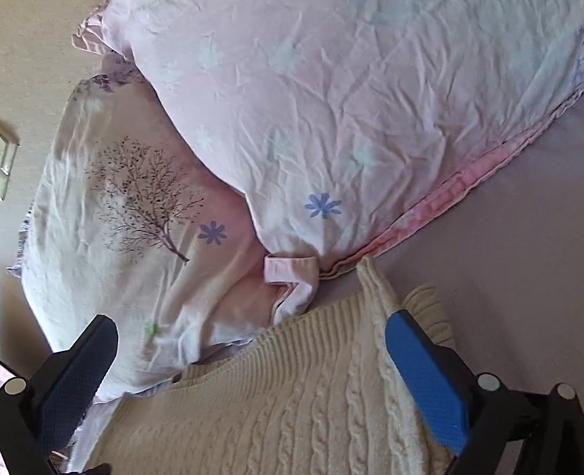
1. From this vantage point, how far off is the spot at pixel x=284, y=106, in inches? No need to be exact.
about 7 in
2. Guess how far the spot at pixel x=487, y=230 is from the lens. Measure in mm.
about 187 mm
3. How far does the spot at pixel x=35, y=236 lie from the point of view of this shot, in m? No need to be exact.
about 0.34 m
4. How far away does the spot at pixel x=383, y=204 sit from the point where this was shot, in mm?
about 220 mm
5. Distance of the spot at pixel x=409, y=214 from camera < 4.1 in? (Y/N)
N
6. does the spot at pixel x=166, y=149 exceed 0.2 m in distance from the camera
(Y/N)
Y
